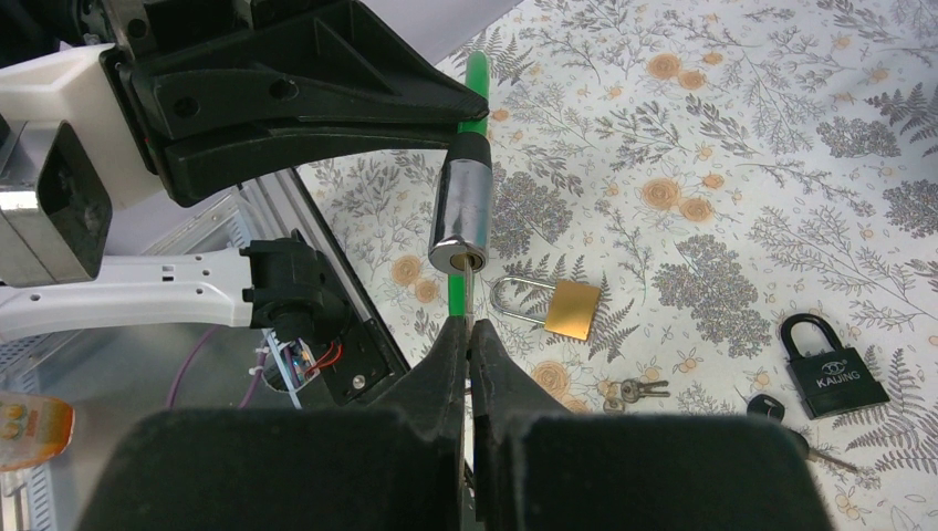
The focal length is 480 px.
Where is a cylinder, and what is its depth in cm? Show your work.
Pixel: (460, 229)
Edges: (435, 200), (491, 206)
Apparent size = sqrt((491 - 435)^2 + (206 - 200)^2) = 56 px
Physical size ≈ 2.0 cm
Depth = focal length * physical size / apparent size = 480 * 2.0 / 56 = 17.1 cm
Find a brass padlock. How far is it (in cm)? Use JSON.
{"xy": [574, 301], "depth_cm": 48.9}
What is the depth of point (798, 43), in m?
0.548
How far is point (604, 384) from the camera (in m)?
0.465
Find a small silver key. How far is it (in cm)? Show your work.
Pixel: (636, 389)
Edges: (622, 392), (667, 384)
Apparent size = sqrt((667 - 622)^2 + (392 - 384)^2) = 46 px
Physical size ≈ 4.2 cm
Depth = focal length * physical size / apparent size = 480 * 4.2 / 46 = 43.8 cm
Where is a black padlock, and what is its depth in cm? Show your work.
Pixel: (839, 387)
Edges: (810, 314), (849, 410)
Apparent size = sqrt((849 - 810)^2 + (410 - 314)^2) = 104 px
Physical size ≈ 8.5 cm
Depth = focal length * physical size / apparent size = 480 * 8.5 / 104 = 39.2 cm
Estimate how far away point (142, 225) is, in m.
0.690
